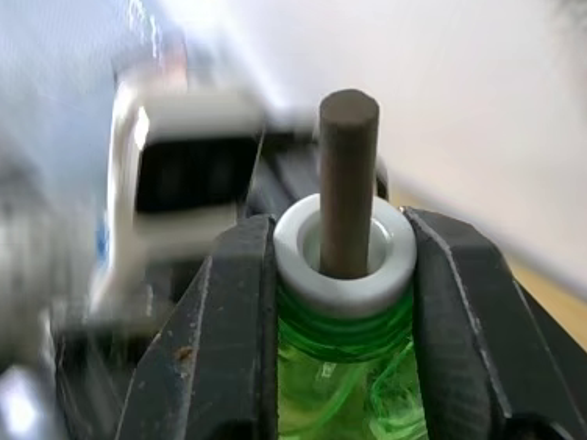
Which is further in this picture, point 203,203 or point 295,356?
point 203,203

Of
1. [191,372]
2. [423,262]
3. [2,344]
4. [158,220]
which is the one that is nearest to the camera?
[191,372]

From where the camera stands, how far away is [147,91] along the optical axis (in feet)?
0.58

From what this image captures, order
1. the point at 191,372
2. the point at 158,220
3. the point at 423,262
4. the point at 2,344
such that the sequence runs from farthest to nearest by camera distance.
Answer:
the point at 2,344 > the point at 158,220 > the point at 423,262 > the point at 191,372

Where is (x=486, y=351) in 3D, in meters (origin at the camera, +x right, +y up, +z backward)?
(0.021, -0.014, -0.067)

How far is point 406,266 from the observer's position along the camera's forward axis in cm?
8.7

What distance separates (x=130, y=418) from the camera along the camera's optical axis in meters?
0.06

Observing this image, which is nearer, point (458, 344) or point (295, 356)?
point (458, 344)

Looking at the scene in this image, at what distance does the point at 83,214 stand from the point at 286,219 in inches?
8.19

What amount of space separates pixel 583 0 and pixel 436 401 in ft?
0.84

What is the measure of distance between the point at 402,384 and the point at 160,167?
10.9cm

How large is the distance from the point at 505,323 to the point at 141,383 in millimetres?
41

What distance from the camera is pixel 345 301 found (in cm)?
8.5

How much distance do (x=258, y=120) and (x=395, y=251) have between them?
10.4cm

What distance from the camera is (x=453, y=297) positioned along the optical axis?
76 mm

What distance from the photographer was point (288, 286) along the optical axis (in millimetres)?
88

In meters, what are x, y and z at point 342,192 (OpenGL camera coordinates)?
(0.006, 0.004, -0.080)

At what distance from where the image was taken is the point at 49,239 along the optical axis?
0.28 m

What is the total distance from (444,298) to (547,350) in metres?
0.01

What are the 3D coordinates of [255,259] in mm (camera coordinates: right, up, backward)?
(-5, -5, -82)

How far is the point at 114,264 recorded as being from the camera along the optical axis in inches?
7.59

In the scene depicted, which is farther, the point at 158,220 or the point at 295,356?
the point at 158,220

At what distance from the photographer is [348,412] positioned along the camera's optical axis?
0.330ft
